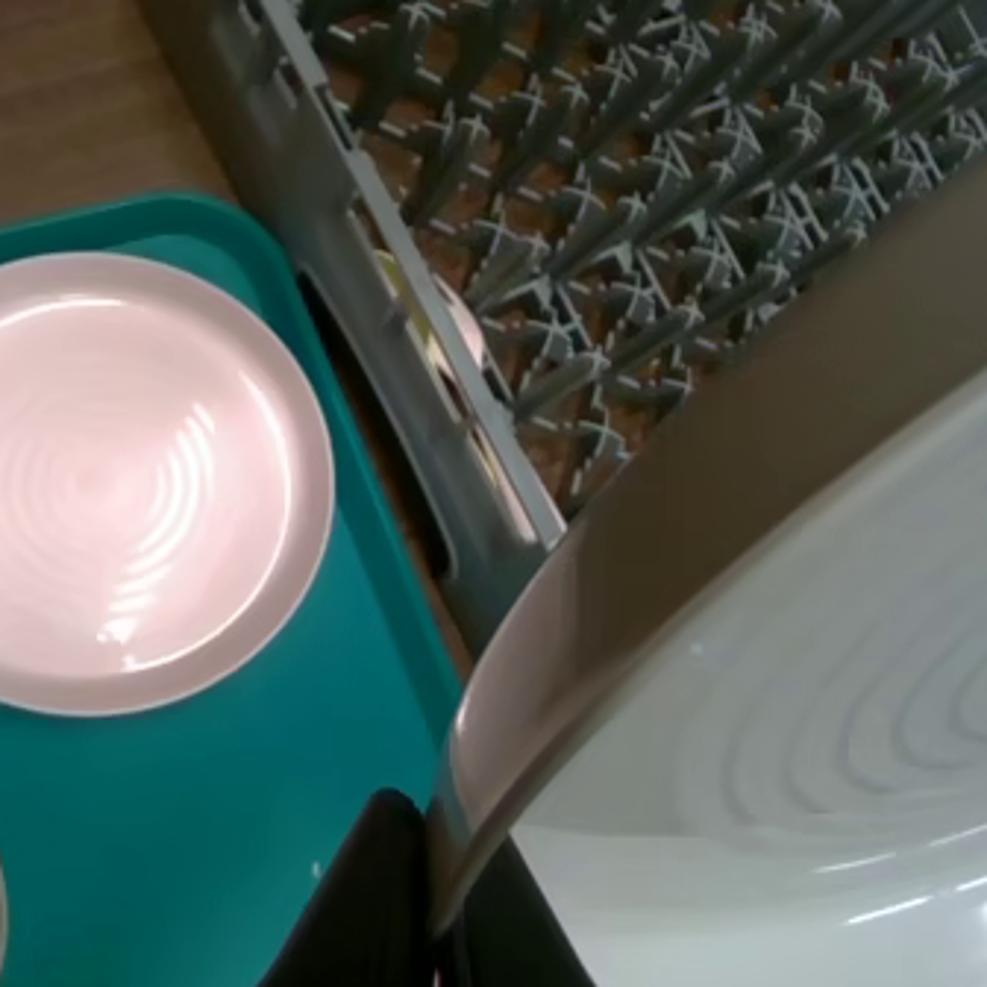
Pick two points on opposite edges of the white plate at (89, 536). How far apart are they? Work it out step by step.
Actual size ≈ 19.0 cm
Opposite edges: (22, 707), (164, 265)
Size in pixels = √((164 - 22)² + (707 - 265)²) = 464 px
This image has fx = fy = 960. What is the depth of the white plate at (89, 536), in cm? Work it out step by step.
Depth = focal length · actual size / size in pixels = 960 · 19.0 / 464 = 39.3 cm
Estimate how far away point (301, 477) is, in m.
0.415
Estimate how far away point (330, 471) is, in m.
0.415
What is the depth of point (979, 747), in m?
0.136
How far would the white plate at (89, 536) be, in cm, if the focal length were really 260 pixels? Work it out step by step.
Depth = focal length · actual size / size in pixels = 260 · 19.0 / 464 = 10.6 cm
